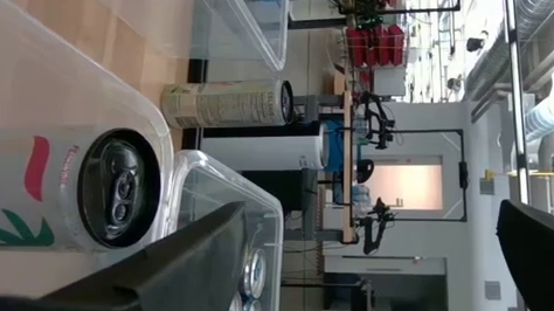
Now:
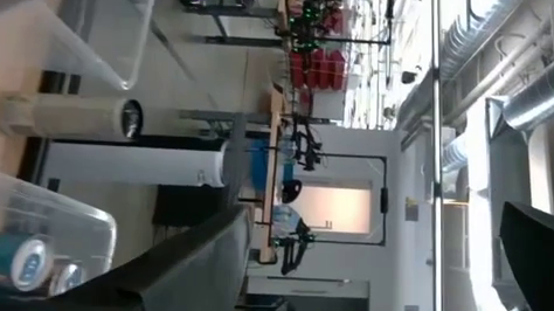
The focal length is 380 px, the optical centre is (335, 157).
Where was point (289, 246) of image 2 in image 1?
[368, 225]
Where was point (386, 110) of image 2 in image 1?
[450, 81]
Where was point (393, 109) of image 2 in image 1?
[458, 79]
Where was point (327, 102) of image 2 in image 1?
[388, 78]
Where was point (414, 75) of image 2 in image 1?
[480, 41]
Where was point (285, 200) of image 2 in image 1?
[360, 180]
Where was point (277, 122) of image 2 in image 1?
[350, 102]
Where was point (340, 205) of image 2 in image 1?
[407, 182]
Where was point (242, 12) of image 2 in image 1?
out of view
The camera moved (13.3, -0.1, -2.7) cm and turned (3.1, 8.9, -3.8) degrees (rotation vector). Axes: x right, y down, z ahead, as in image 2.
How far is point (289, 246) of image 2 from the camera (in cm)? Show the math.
Match in image 1: (368, 225)
Lens distortion: small
Corrected for the turn = (368, 225) rotated by (-3.1, -8.9, 3.8) degrees = (304, 247)
Shift in x = 304 − 289 = 15 px
Pixels from centre = 304 − 335 = -31 px
Depth = (focal length × move right − pixels from centre × move ahead) / shift = (380 × 13.3 − (-31) × (-2.7)) / 15 = (5054 − 83.7) / 15 = 4970.3 / 15 = 331.4 cm
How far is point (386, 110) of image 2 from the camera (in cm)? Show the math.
Match in image 1: (450, 81)
Lens distortion: small
Corrected for the turn = (450, 81) rotated by (-3.1, -8.9, 3.8) degrees = (391, 110)
Shift in x = 391 − 386 = 5 px, too small to triangulate
Depth ≈ 516.7 cm
